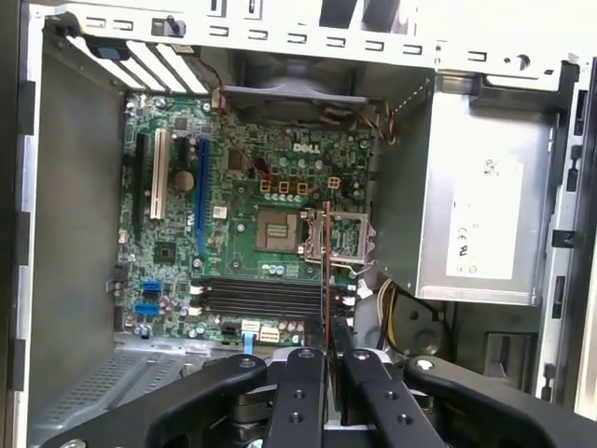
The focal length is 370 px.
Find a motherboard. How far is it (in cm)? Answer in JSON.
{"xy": [222, 196], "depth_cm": 36.6}
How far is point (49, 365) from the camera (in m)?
0.275
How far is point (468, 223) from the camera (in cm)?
22.9
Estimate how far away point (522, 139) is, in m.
0.226
